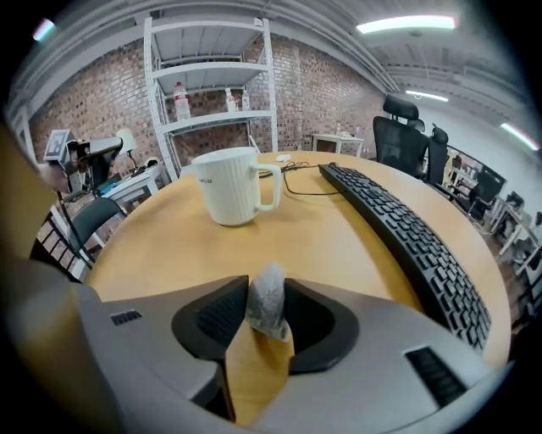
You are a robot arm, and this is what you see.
I'd like the distance from the camera to pixel <274, 238>. I need it in inches. Digits only. 6.4
Does the gap between the lens and pixel <259, 294> exceed 7 inches? (Y/N) N.
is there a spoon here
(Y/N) N.
Locate the white ribbed cup and estimate the distance from the camera (inches). <229, 187>, 5.8 inches
